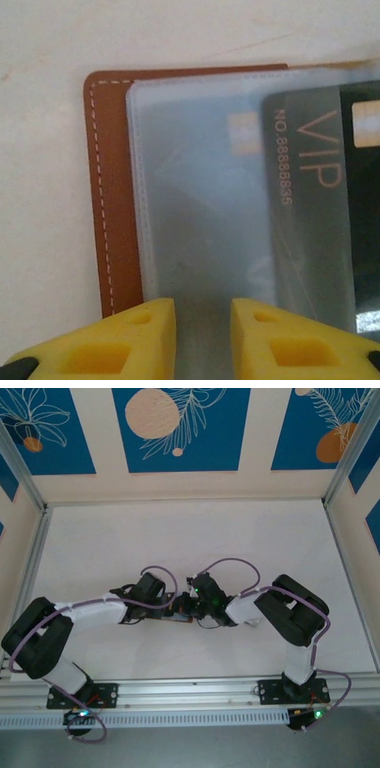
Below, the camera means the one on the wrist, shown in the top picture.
the move, not forward, that aims the claw at the card holder at (107, 189)? Measure in cm. Count right and up as positive.
Answer:
[-2.7, 2.4]
Should the end effector go left or right so it's aligned with the paler card at (243, 132)?
Answer:
right
Along the gripper's forward direction, how far do the fingertips have left to the dark credit card at (309, 198)? Measure in cm.
Answer:
2.4
